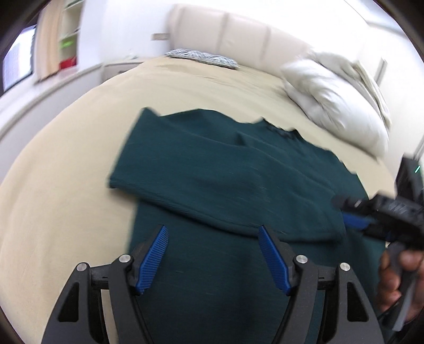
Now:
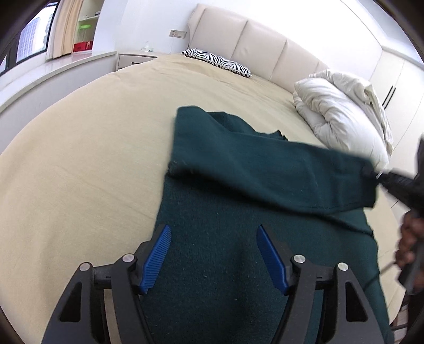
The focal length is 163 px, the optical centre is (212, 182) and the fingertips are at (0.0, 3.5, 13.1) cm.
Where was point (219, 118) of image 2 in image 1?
[196, 116]
